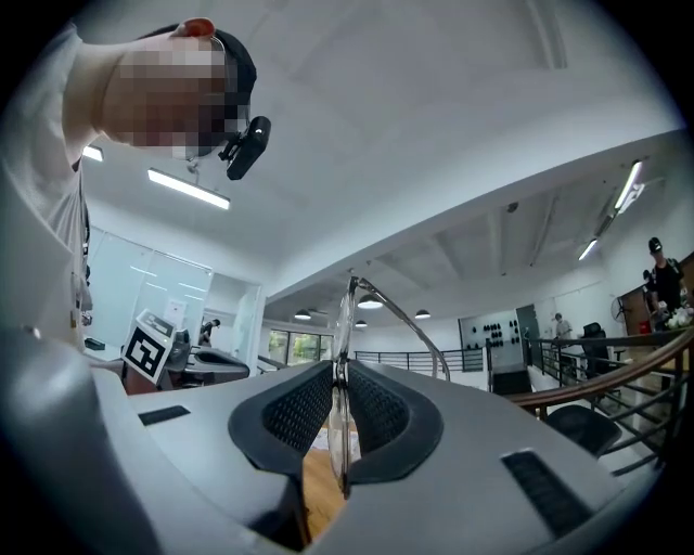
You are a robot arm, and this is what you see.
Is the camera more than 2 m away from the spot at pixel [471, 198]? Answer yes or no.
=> no
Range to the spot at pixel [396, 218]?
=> 1.41 m
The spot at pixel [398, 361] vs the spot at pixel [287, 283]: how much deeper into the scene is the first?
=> 3.93 m
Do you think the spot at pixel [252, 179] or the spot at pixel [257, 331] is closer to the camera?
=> the spot at pixel [252, 179]
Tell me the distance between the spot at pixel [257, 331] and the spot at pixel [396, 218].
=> 3.11 m
